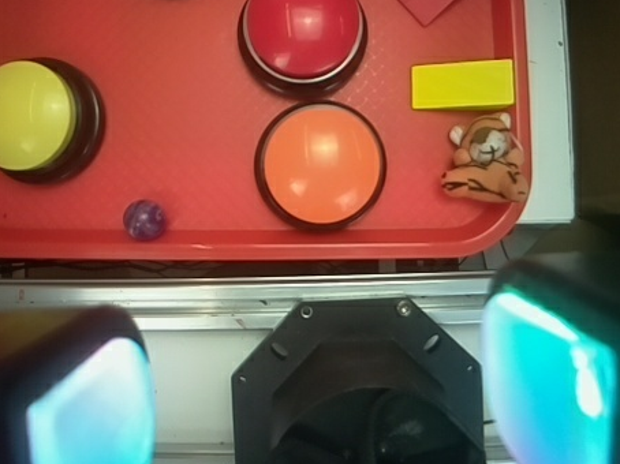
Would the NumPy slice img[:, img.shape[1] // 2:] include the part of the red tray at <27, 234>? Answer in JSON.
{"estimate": "no"}
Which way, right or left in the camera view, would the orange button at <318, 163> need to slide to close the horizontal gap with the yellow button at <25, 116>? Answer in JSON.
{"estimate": "left"}
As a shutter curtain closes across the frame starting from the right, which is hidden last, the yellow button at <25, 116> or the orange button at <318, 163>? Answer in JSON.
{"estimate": "the yellow button"}
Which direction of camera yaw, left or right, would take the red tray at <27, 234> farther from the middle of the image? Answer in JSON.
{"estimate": "right"}
